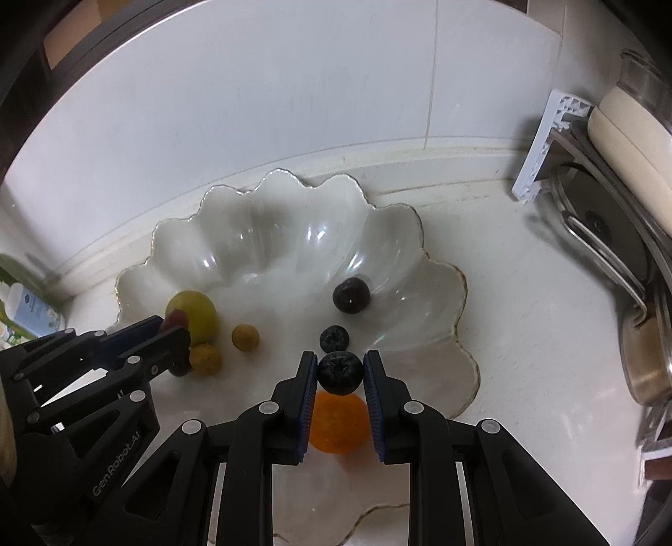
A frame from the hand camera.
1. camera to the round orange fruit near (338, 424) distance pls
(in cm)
~13.8 cm
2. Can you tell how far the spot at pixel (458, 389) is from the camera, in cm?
~12.3 cm
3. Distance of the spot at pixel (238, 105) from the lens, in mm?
~169 mm
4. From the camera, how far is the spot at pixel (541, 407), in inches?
~6.2 in
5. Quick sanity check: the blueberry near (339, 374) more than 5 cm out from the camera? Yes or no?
yes
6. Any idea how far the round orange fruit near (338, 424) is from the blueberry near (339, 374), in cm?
~5.0 cm
